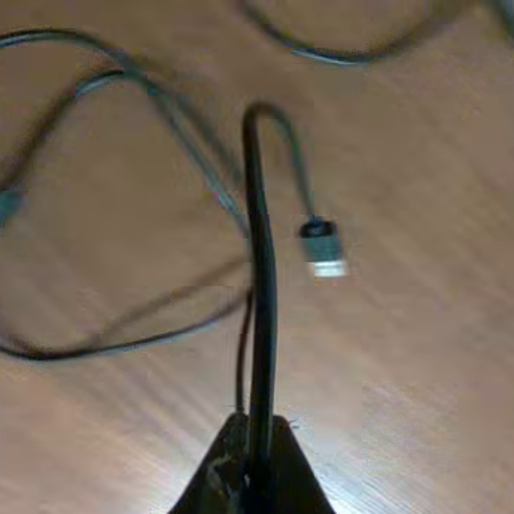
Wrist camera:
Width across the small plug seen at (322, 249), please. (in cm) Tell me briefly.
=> The small plug seen at (322, 249): about 1.8cm.
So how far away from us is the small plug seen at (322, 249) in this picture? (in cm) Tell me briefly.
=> Maybe 23.1cm.
